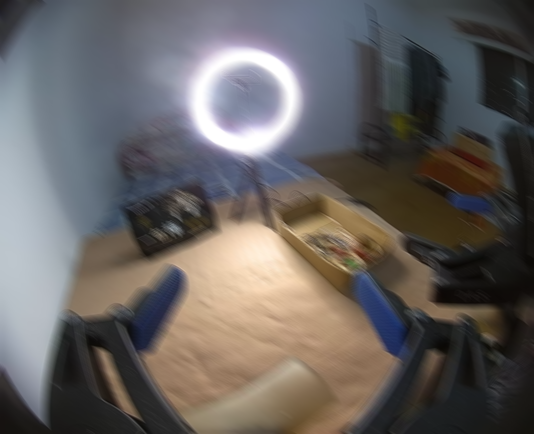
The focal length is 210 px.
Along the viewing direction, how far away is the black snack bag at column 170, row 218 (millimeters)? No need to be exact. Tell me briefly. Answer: I'd estimate 501 mm.
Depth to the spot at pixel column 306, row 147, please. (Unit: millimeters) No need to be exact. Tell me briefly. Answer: I'd say 2024 mm.
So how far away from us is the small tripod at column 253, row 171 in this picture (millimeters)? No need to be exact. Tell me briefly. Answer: Looks like 549 mm.
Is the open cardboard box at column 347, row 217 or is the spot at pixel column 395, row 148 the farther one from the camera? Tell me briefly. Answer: The spot at pixel column 395, row 148.
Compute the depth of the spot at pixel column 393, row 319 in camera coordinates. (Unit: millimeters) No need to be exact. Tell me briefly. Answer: It's about 68 mm away.
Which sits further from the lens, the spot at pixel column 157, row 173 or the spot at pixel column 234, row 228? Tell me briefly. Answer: Looks like the spot at pixel column 157, row 173.
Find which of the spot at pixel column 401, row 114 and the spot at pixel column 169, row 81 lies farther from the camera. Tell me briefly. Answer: My answer is the spot at pixel column 401, row 114.
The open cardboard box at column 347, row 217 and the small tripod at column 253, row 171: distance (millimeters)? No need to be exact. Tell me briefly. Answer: They're about 284 mm apart.
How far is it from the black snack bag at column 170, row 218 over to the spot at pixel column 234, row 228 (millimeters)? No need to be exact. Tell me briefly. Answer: Just about 183 mm.
